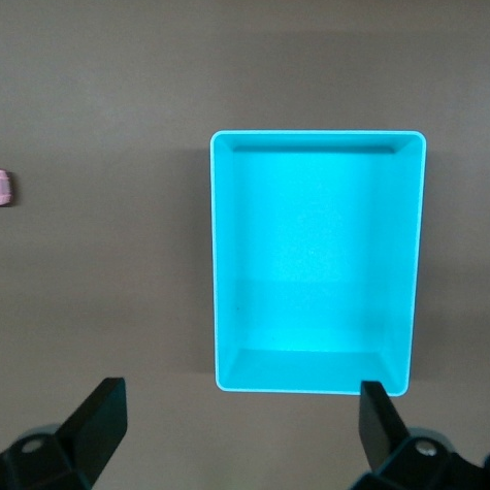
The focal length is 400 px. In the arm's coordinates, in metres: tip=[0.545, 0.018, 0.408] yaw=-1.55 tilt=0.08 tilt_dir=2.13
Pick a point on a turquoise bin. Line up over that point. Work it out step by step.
Turquoise bin: pixel (317, 208)
Where the gripper would land: (281, 241)
Offset right in the picture ≈ 0.050 m
Offset up in the picture ≈ 0.046 m
Picture right, in the arm's axes = (cos(yaw), sin(yaw)) = (cos(-1.55), sin(-1.55)) = (0.021, -1.000)
Picture up, in the arm's axes = (-sin(yaw), cos(yaw)) = (1.000, 0.021)
Move = offset right × picture right + offset up × picture up = 0.050 × (0.021, -1.000) + 0.046 × (1.000, 0.021) = (0.047, -0.049) m
New position = tip + move = (0.545, 0.018) + (0.047, -0.049) = (0.592, -0.031) m
Distance to move = √(0.047² + (-0.049)²) = 0.068 m
Lined up to begin with (within 0.02 m)? 0.068 ≥ 0.02, so no
